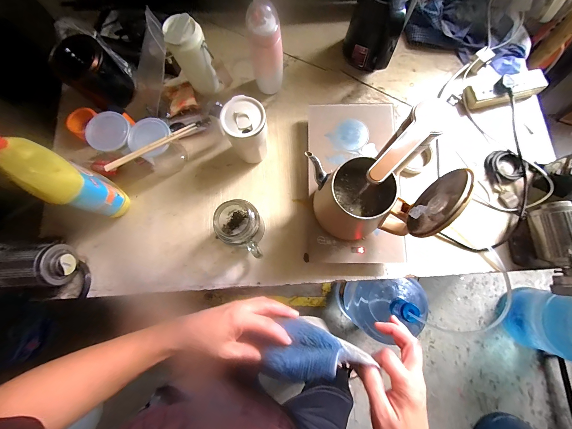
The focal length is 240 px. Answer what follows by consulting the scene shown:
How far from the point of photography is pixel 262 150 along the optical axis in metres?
0.539

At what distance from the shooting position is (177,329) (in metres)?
0.309

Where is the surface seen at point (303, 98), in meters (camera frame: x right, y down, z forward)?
(0.043, -0.297, 0.612)

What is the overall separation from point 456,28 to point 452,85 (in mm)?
144

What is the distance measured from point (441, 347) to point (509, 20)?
48.77 inches

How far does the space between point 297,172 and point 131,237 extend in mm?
419

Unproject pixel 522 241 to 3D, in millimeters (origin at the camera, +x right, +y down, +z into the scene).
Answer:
(499, 57, 506)

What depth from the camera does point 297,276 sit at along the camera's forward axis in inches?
20.94

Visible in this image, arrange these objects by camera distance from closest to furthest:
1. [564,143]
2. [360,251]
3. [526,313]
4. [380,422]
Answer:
[380,422]
[360,251]
[526,313]
[564,143]

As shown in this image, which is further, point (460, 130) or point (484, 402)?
point (484, 402)

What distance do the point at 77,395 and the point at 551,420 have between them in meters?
1.746

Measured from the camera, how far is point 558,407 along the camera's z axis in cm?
104.5

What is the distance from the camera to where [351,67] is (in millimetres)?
626

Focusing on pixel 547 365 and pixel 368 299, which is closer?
pixel 368 299

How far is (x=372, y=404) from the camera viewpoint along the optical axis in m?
0.270

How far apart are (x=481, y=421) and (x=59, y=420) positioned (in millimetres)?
1543

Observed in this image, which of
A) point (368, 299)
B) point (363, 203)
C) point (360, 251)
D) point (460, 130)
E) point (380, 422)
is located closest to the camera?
point (380, 422)

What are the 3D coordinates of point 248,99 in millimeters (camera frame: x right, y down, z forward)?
(-71, -219, 458)

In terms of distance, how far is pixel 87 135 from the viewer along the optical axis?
1.668 feet

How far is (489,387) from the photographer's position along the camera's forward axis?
3.600 feet

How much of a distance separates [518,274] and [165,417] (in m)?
1.539

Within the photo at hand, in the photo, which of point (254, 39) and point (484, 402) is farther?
point (484, 402)

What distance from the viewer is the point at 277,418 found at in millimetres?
345
